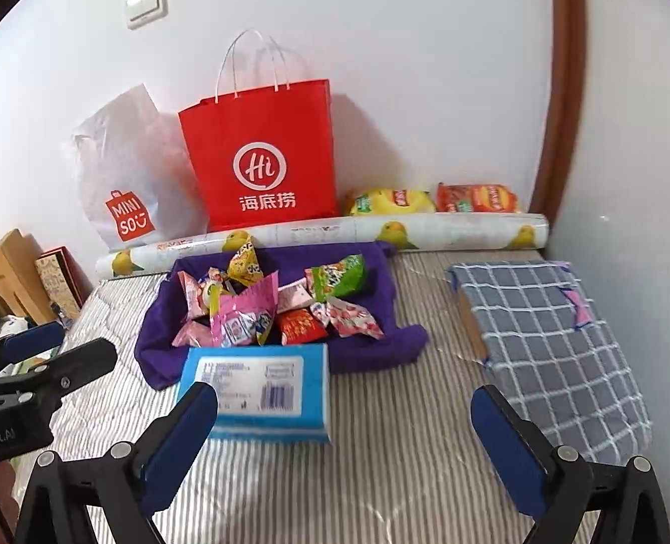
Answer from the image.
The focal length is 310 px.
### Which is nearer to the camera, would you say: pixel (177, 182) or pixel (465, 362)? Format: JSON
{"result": "pixel (465, 362)"}

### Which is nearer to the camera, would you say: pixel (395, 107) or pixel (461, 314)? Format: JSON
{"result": "pixel (461, 314)"}

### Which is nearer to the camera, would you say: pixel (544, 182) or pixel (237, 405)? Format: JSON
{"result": "pixel (237, 405)"}

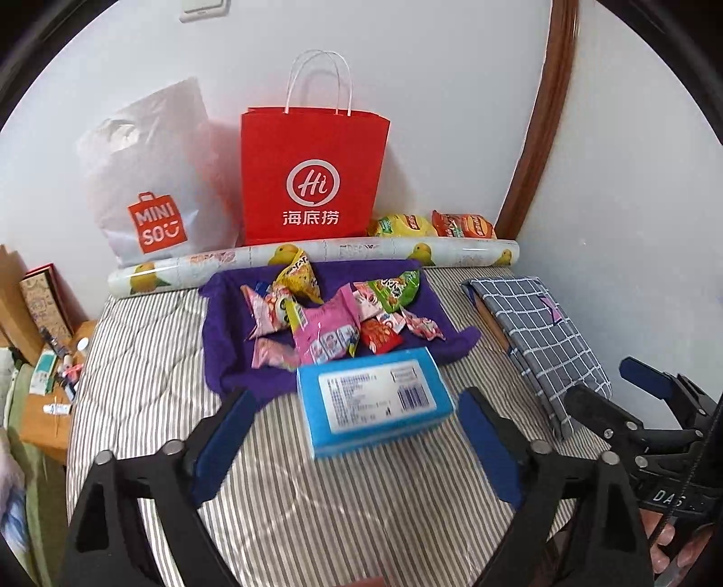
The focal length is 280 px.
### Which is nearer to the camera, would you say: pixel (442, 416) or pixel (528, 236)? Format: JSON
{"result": "pixel (442, 416)"}

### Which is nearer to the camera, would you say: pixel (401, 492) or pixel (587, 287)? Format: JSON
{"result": "pixel (401, 492)"}

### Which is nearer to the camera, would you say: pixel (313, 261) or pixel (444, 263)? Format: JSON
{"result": "pixel (313, 261)"}

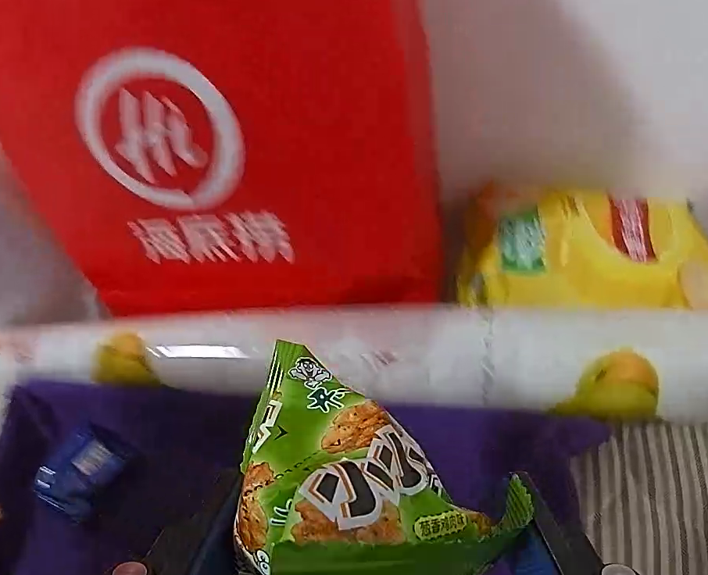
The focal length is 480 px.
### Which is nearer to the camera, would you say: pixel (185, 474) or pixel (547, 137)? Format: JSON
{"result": "pixel (185, 474)"}

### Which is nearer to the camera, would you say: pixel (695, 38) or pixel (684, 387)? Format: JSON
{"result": "pixel (684, 387)"}

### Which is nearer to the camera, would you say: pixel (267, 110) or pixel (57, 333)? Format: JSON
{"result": "pixel (267, 110)"}

